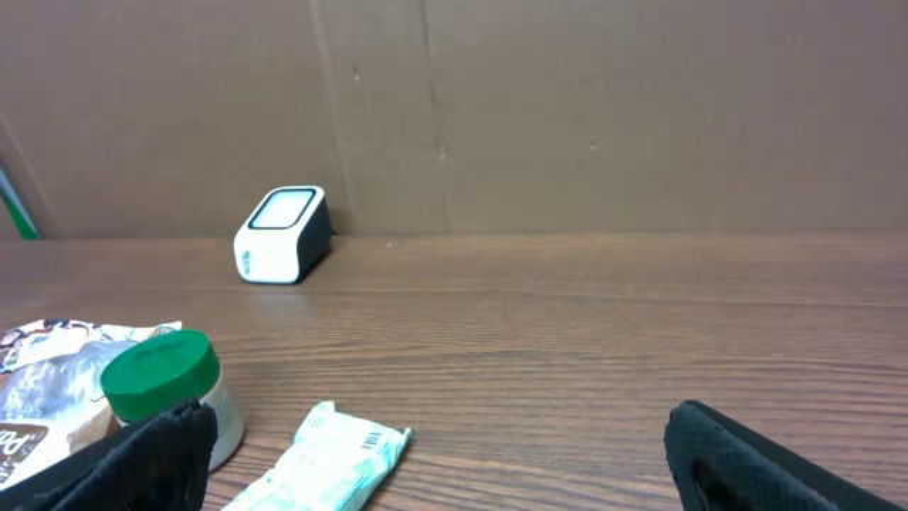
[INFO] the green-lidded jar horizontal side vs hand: Left
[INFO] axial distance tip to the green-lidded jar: 163 millimeters
